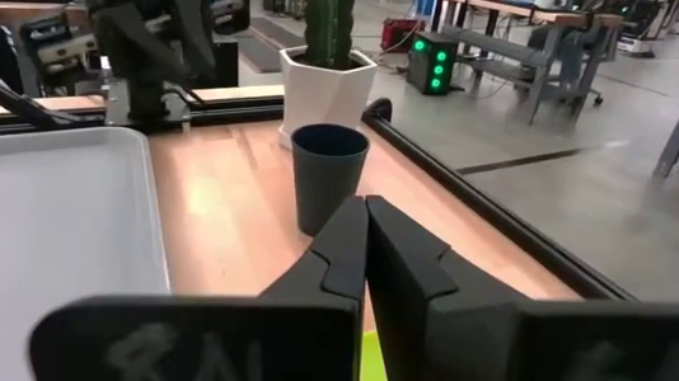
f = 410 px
Input: Looking at the image, how far left or right of the fingertips is the cup?
Output: left by 0.5 cm
Input: The cup — how far ahead of the fingertips along the approach axis?
Output: approx. 27.9 cm
